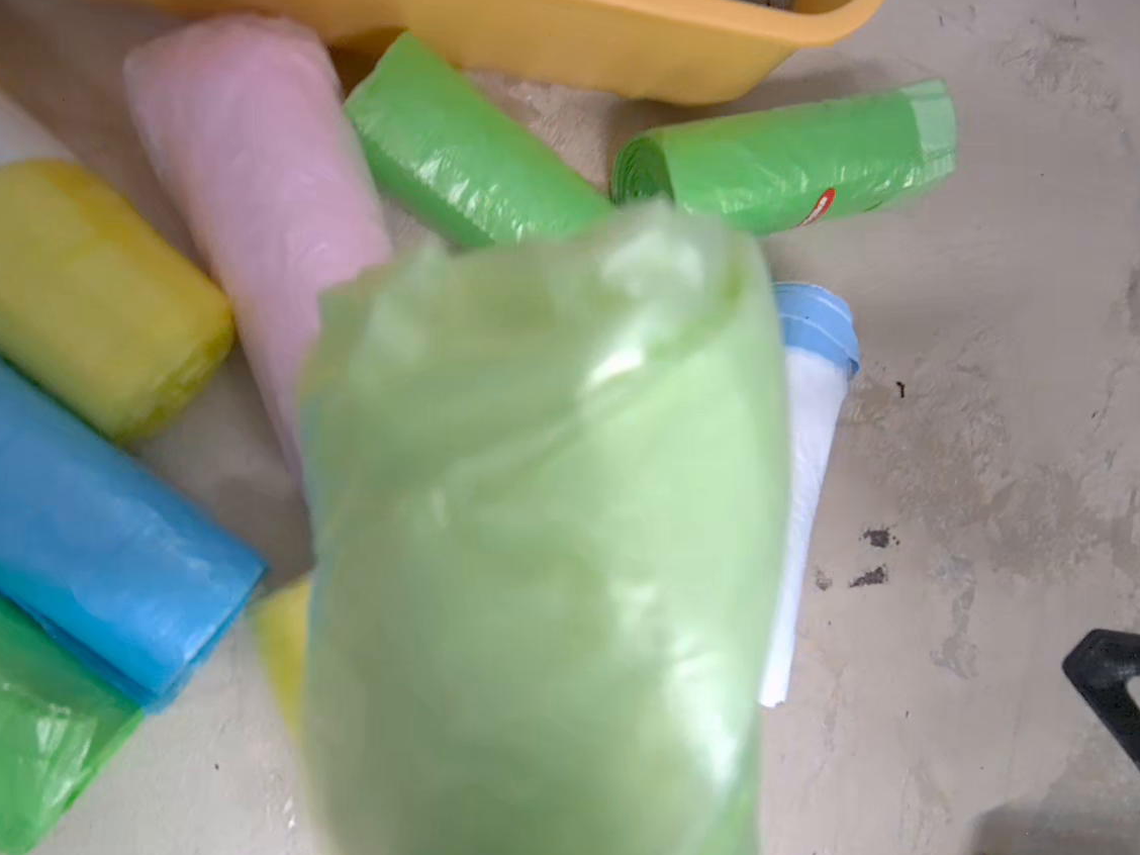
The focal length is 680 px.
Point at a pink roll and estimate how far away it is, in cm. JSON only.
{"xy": [233, 88], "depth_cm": 17.5}
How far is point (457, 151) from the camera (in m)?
0.20
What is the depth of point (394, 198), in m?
0.21
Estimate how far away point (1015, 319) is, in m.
0.35
